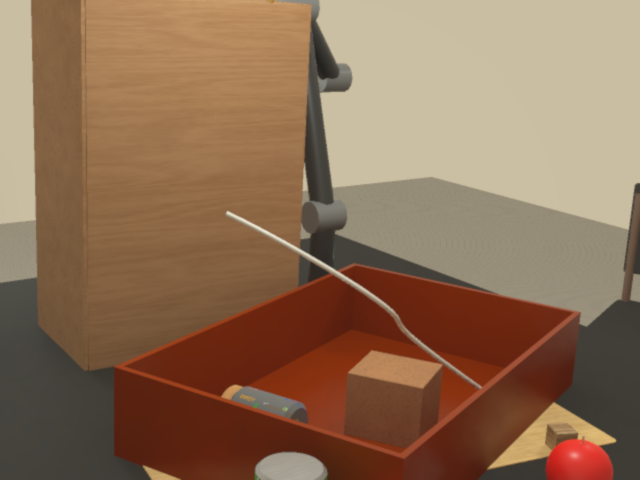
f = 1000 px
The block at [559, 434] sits 1.3 m from the camera.
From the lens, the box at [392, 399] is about 1.3 m away.
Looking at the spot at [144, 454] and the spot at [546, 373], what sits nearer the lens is the spot at [144, 454].
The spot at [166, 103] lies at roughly 1.5 m from the camera.
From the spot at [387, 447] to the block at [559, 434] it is 0.2 m.
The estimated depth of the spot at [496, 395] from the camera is 1.3 m.
